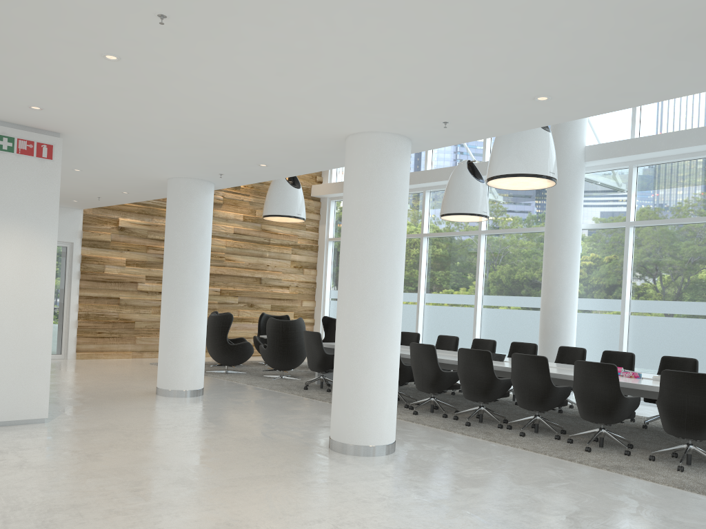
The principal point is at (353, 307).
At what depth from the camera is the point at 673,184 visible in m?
10.6

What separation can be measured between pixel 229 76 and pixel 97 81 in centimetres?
113

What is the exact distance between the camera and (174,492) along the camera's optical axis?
4.47 m

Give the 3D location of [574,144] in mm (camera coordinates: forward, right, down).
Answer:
(11116, 4030, -2957)

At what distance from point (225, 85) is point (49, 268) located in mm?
3091

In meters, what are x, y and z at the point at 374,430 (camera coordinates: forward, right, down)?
(5.85, 0.20, 1.19)

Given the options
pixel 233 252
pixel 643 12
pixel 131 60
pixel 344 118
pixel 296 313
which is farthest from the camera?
pixel 296 313

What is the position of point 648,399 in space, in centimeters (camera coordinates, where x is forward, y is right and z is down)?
(801, 387, 122)

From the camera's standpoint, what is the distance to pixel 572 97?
4.63m

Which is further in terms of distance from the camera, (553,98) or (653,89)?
(553,98)

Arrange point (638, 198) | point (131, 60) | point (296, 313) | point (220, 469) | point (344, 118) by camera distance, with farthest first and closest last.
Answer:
point (296, 313) > point (638, 198) > point (344, 118) > point (220, 469) > point (131, 60)

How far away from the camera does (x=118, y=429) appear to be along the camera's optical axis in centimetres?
641

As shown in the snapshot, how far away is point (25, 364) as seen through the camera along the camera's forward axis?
637 centimetres

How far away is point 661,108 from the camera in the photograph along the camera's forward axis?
35.4 ft

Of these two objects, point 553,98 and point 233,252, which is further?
point 233,252

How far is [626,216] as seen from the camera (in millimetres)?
11012

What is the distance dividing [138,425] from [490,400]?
416 centimetres

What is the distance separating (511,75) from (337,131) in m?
2.05

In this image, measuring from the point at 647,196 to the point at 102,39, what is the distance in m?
9.75

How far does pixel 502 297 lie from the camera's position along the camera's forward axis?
13.0 meters

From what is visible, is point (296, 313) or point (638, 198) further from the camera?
point (296, 313)

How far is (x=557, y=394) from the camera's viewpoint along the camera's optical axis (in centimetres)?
707

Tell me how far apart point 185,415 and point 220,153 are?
10.3 ft
